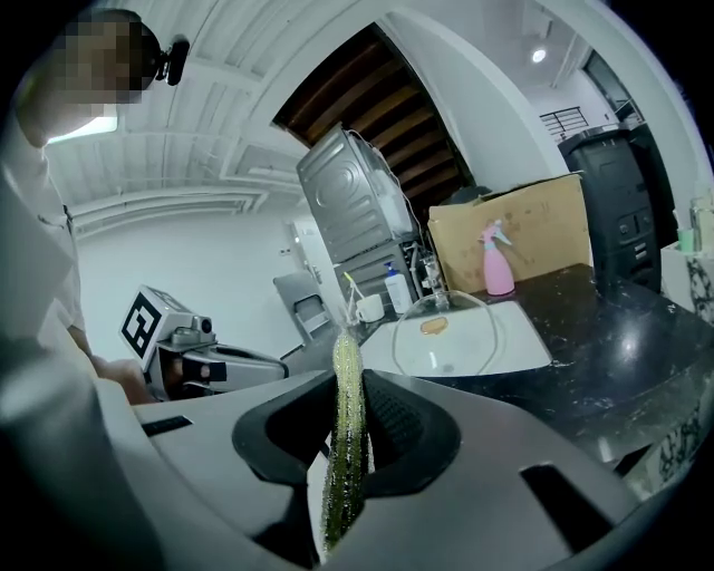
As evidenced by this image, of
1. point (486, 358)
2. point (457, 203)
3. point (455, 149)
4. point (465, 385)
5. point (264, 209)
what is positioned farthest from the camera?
point (264, 209)

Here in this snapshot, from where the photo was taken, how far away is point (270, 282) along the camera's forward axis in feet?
7.292

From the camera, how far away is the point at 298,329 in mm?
2132

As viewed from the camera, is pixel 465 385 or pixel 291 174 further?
pixel 291 174

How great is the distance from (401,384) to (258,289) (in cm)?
238.3

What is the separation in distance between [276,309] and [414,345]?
6.980 feet

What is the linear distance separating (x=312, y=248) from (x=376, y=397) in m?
3.014

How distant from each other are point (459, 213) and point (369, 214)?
557mm

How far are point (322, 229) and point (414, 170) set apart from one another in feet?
5.320

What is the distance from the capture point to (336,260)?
114.8 centimetres

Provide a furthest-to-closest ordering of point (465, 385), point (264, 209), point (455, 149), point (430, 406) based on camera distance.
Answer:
point (264, 209) > point (455, 149) > point (465, 385) > point (430, 406)

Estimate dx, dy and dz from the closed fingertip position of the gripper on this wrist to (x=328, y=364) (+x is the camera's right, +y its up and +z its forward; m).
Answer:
(-0.065, -0.166, 0.327)

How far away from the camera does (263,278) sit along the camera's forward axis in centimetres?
217.0

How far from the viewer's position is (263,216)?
2.380 metres

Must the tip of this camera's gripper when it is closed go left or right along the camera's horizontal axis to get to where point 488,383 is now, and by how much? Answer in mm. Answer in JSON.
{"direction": "right", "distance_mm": 193}

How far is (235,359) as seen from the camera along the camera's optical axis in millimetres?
141

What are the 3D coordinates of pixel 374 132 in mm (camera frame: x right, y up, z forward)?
(208, 1643, 1447)

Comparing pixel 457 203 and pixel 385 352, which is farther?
pixel 457 203

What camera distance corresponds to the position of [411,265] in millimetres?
915

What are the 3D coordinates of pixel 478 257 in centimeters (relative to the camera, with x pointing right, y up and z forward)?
(40.4, 8.9, 47.8)

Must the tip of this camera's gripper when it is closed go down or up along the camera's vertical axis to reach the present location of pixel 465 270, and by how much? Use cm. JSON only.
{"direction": "up", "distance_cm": 10.1}

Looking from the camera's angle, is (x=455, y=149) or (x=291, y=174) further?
(x=291, y=174)

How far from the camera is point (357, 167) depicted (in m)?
0.877

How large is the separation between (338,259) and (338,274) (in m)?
0.114

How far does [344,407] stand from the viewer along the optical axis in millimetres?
88

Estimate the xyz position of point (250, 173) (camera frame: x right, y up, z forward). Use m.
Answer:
(-1.232, 1.310, 1.588)

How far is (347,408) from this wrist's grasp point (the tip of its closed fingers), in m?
0.029
